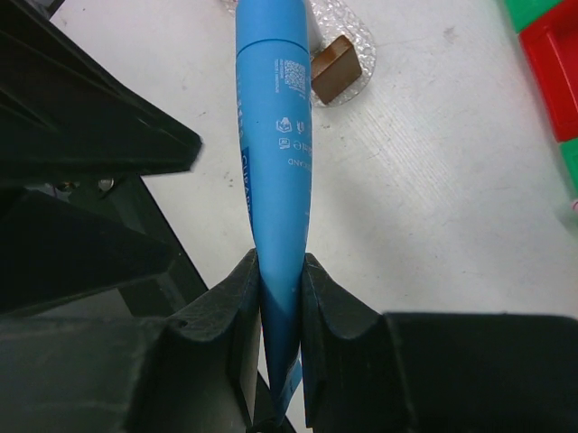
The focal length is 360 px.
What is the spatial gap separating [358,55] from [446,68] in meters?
0.103

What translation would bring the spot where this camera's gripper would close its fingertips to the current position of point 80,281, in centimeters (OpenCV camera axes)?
(-8.5, 1.0, 0.0)

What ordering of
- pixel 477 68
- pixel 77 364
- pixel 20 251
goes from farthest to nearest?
1. pixel 477 68
2. pixel 20 251
3. pixel 77 364

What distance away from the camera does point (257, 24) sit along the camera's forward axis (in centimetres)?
12.7

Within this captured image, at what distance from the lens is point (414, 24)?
1.369 ft

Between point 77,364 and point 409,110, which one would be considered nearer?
point 77,364

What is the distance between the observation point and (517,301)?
1.251 feet

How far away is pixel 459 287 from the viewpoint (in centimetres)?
40.0

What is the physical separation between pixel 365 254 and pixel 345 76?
212 millimetres

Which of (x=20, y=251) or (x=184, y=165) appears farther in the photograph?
(x=20, y=251)

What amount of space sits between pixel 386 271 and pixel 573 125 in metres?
0.234

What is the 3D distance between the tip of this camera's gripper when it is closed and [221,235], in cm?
36.1

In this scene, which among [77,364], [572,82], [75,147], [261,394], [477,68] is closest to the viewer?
[77,364]

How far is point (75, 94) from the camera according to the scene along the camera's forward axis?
9.6 centimetres

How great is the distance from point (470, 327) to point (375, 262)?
1.347 ft

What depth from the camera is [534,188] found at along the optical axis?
1.237ft

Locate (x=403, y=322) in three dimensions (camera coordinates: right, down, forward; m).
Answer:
(0.011, 0.010, 0.033)

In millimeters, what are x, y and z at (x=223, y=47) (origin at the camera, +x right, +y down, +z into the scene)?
(-90, -237, 499)

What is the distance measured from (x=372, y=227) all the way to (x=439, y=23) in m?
0.251

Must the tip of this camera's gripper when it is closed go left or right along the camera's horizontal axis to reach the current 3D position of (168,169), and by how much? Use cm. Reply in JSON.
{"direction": "left", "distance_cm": 3.1}

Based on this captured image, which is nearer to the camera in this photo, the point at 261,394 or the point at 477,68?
the point at 477,68

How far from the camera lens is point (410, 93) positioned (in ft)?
1.373

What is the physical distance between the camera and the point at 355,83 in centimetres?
43.8

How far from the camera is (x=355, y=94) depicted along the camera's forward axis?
0.438 m

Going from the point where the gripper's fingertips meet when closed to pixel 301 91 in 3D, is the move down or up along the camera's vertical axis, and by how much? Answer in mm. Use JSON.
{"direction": "up", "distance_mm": 62}

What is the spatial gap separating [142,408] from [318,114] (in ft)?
1.483

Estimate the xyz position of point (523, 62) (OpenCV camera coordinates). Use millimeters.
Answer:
(256, -166, 381)
